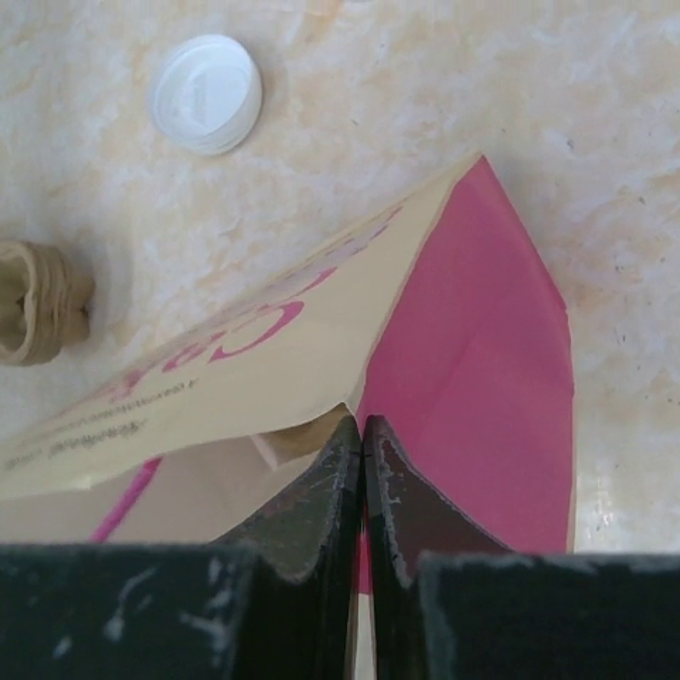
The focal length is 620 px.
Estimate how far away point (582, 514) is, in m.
0.36
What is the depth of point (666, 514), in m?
0.34
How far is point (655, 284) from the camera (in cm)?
35.1
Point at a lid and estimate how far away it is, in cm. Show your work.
Pixel: (203, 99)
Edge pixels: (180, 141), (238, 42)
Size in pixels = sqrt((238 - 180)^2 + (141 - 42)^2) = 115 px
True size ≈ 8.8 cm
Depth = focal length * true size / size in pixels = 620 * 8.8 / 115 = 47.4 cm
